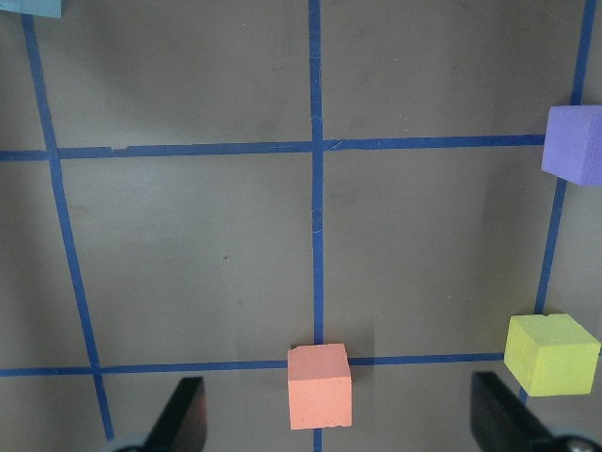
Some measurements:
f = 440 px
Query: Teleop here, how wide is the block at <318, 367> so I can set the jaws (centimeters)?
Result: About 6.0 cm
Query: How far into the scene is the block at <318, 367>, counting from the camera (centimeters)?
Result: About 43.4 cm
